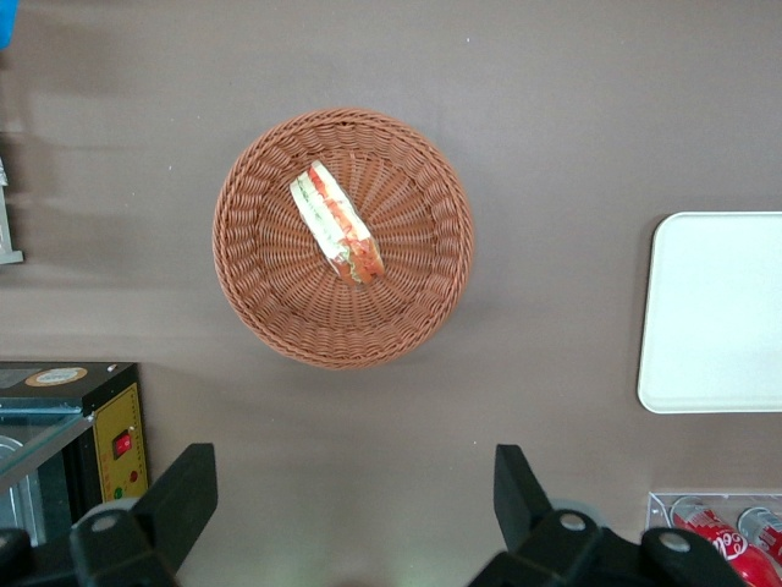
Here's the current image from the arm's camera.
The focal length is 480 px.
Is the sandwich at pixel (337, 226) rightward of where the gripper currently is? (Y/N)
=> N
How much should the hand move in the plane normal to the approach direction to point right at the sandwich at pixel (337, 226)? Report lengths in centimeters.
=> 4.2 centimeters left, 7.2 centimeters up
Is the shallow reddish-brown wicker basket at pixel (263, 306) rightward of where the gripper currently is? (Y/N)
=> N
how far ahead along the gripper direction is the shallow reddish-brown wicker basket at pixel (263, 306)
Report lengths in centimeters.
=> Approx. 40.8 centimeters
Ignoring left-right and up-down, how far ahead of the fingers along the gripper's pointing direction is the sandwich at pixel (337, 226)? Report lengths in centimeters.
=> Approx. 32.3 centimeters
